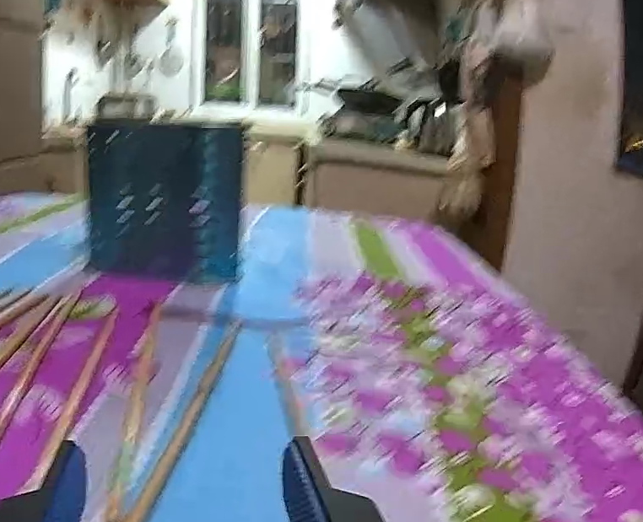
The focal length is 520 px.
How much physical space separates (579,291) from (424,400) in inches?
57.08

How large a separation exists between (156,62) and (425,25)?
1.98 meters

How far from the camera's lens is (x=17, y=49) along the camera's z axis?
1024 millimetres

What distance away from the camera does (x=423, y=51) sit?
2141 millimetres

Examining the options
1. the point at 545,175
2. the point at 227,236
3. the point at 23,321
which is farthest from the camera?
the point at 545,175

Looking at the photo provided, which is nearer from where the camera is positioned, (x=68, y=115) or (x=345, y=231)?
(x=345, y=231)

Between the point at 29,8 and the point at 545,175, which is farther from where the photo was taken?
the point at 545,175

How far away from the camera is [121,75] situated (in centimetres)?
322.3

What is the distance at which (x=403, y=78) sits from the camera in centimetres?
252.6

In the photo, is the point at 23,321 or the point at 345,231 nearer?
the point at 23,321

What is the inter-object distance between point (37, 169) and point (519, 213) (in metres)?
1.33

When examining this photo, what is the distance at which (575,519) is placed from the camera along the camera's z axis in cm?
19.3

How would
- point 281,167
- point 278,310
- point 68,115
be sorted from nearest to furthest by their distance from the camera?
point 278,310
point 68,115
point 281,167

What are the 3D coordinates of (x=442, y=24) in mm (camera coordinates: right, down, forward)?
(577, -1016, 2064)

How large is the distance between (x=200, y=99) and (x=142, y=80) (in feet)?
1.40

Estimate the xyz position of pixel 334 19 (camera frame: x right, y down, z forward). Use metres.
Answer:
(0.173, -1.639, 3.309)

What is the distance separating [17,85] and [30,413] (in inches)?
44.84

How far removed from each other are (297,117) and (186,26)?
992 millimetres

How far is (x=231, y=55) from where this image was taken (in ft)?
11.25

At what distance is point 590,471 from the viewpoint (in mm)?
230

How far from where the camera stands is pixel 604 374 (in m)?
1.59

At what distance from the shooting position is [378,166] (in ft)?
5.46

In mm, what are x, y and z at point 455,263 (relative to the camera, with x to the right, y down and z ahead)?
(162, 0, 614)
